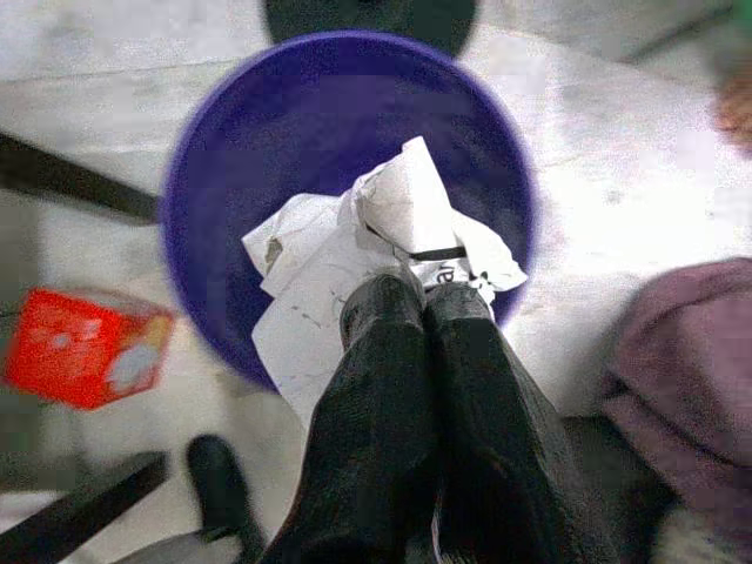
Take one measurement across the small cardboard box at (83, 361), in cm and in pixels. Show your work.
Physical size ≈ 13.6 cm
Endpoints: (71, 404), (104, 291)
Size in pixels = sqrt((104 - 71)^2 + (404 - 291)^2) = 118 px
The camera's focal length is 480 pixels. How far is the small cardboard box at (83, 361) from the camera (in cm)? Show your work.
Distance = focal length * physical size / size in pixels = 480 * 13.6 / 118 = 55.3 cm
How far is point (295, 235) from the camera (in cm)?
15.8
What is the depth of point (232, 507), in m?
0.584
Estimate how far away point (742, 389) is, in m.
0.425
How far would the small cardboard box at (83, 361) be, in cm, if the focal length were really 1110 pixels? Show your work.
Distance = focal length * physical size / size in pixels = 1110 * 13.6 / 118 = 127.9 cm
